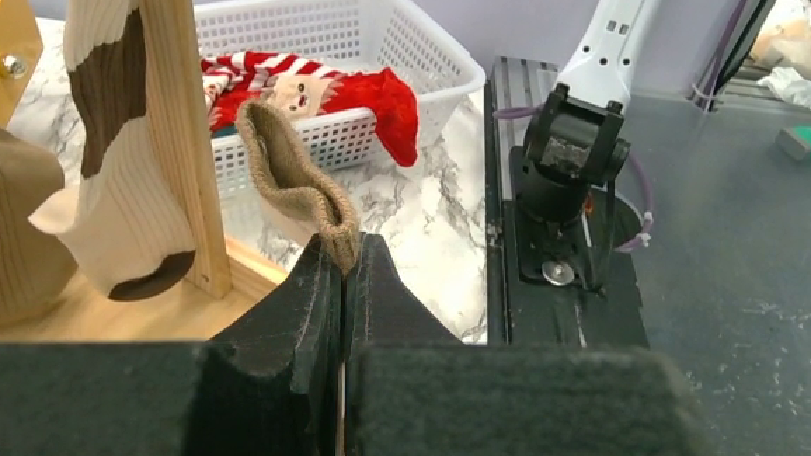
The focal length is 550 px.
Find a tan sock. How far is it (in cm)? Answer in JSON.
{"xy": [285, 177], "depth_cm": 13.7}
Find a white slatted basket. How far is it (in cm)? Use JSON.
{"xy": [366, 27], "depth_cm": 75.3}
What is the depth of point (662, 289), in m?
0.525
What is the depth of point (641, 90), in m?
0.786
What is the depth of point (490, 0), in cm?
76.1
